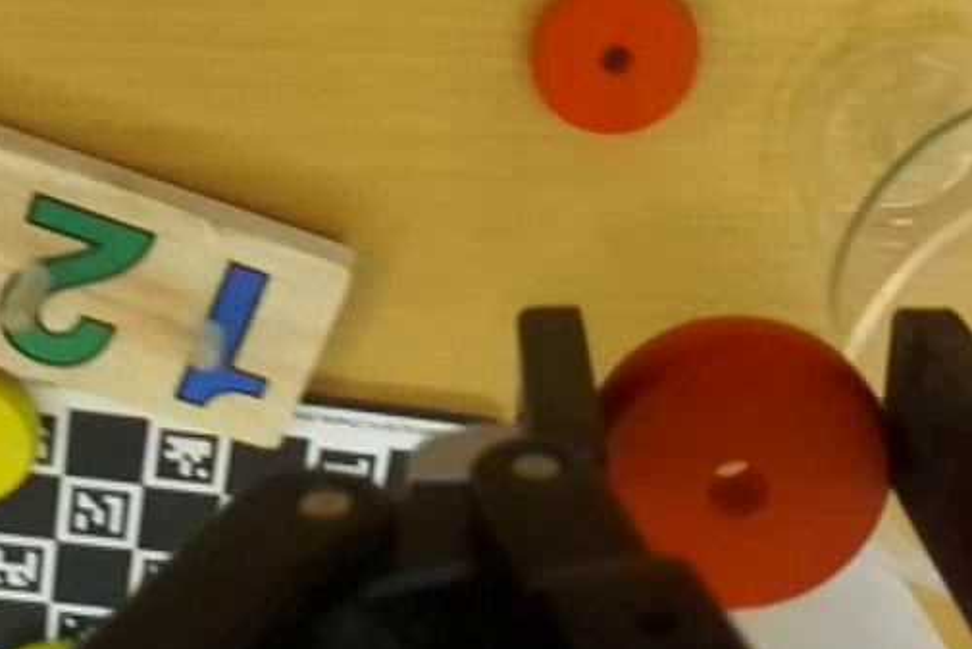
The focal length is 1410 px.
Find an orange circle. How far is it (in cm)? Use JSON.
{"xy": [613, 35], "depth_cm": 30.6}
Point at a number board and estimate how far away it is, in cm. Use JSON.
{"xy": [195, 289], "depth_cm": 32.1}
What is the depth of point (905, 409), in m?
0.16
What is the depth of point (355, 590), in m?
0.11
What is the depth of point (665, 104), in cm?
31.3
